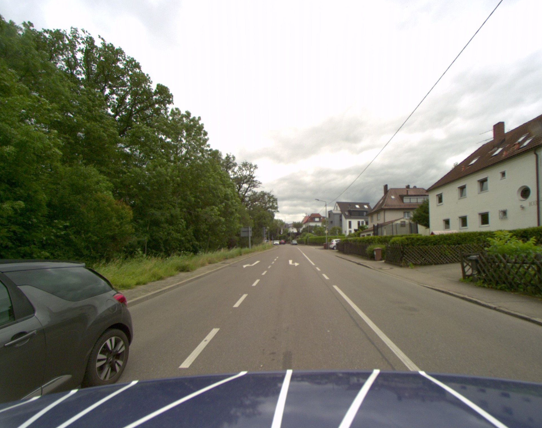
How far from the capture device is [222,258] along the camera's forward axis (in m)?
21.0

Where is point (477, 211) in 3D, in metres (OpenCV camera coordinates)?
(17.76, -0.24, 20.93)

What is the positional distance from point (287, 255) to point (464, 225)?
1747 cm

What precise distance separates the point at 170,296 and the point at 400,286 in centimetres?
799

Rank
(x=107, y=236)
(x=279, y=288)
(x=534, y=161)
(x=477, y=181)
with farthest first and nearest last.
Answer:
1. (x=477, y=181)
2. (x=534, y=161)
3. (x=107, y=236)
4. (x=279, y=288)

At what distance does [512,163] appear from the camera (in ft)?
58.4

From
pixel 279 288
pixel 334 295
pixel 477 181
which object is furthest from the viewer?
pixel 477 181

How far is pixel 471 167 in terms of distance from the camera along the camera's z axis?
23471 mm

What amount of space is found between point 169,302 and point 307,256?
17883mm

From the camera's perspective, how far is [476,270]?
7.66 meters

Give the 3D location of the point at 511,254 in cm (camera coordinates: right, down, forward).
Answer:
(660, 110, 648)

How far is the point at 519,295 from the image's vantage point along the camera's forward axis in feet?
19.8

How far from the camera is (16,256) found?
11128mm

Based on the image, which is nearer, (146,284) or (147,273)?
(146,284)

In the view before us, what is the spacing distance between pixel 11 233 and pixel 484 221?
30.3 meters

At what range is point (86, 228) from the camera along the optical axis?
13.6 m

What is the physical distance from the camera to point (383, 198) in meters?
48.3

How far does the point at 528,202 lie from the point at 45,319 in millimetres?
23897

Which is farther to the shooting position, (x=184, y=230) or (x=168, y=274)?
(x=184, y=230)

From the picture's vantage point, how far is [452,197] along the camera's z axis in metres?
24.5

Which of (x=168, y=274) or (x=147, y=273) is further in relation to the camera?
(x=168, y=274)

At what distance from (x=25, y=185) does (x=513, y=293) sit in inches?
630

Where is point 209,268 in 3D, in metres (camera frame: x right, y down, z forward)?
(-3.70, 3.37, 15.65)
